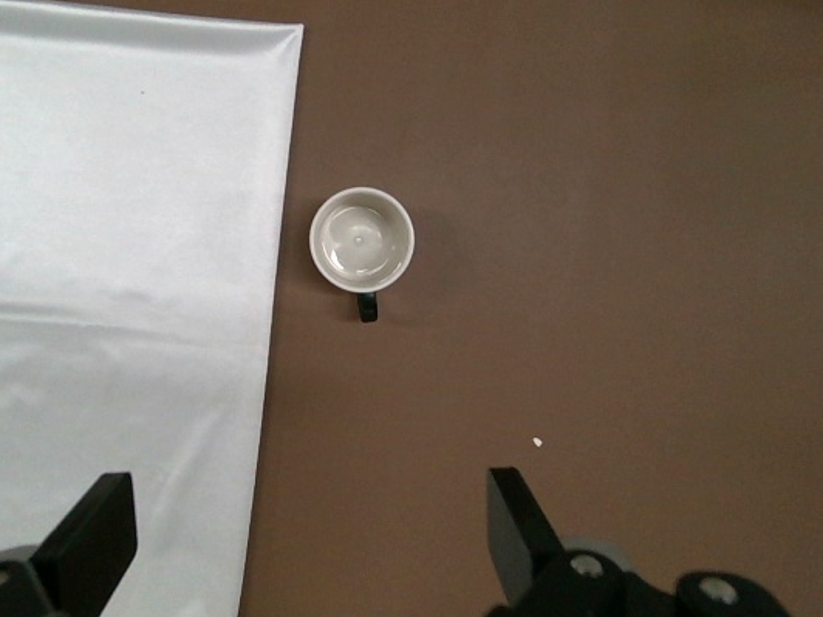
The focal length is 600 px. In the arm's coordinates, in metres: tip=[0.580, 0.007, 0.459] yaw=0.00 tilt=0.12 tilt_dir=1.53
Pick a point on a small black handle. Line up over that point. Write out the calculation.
Small black handle: at (365, 306)
Going straight down, the gripper lands at: (335, 317)
Error right in the image: about 0.031 m
Error up in the image: about 0.012 m
Image right, in the arm's axes = (cos(yaw), sin(yaw)) = (cos(0.00), sin(0.00)) = (1.000, 0.000)
Image up, in the arm's axes = (-sin(yaw), cos(yaw)) = (0.000, 1.000)
Move = error right * image right + error up * image up = 0.031 * (1.000, 0.000) + 0.012 * (0.000, 1.000) = (0.031, 0.012) m
Target = tip + move = (0.580, 0.007) + (0.031, 0.012) = (0.611, 0.019) m
Distance to move = sqrt(0.031^2 + 0.012^2) = 0.033 m
Lined up before moving (within 0.02 m)? 0.033 >= 0.02, so no
